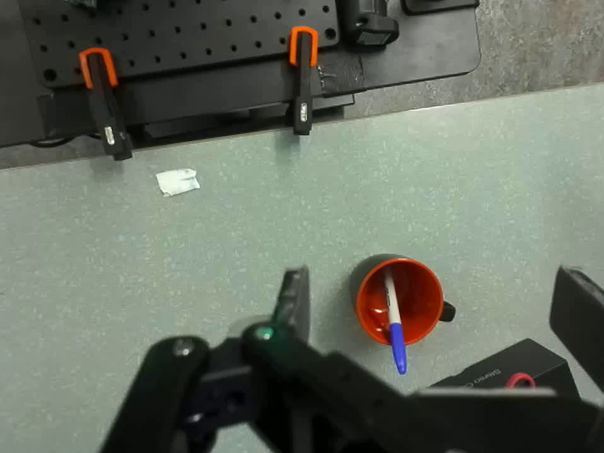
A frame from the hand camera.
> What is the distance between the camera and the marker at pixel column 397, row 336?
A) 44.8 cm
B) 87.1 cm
A
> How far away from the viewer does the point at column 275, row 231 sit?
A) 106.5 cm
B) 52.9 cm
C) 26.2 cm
B
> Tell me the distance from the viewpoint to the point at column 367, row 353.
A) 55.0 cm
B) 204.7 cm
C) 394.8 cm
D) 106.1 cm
A
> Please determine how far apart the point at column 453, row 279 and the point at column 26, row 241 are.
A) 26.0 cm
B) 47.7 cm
B
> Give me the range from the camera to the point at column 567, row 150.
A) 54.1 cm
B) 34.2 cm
A
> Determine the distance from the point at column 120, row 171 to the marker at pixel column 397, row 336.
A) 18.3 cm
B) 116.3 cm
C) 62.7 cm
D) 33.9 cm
D
